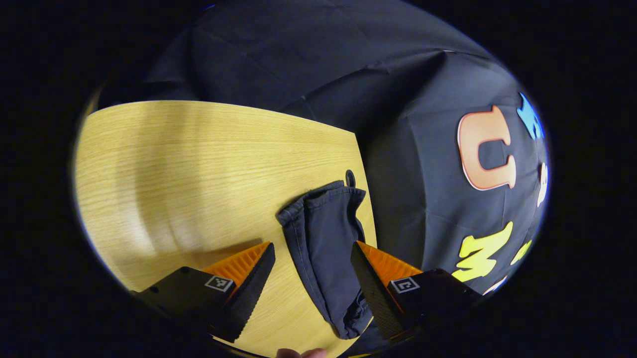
The range from the camera to the surface at (213,257) is four inches.
Comparing the surface at (215,181) and the surface at (289,109), the more distant object is the surface at (289,109).
Between the surface at (211,135) and the surface at (327,184), the nearer to the camera turns out to be the surface at (211,135).
Along the camera's viewing axis, the surface at (231,217) is five inches out.
The depth at the surface at (306,91) is twenty inches.
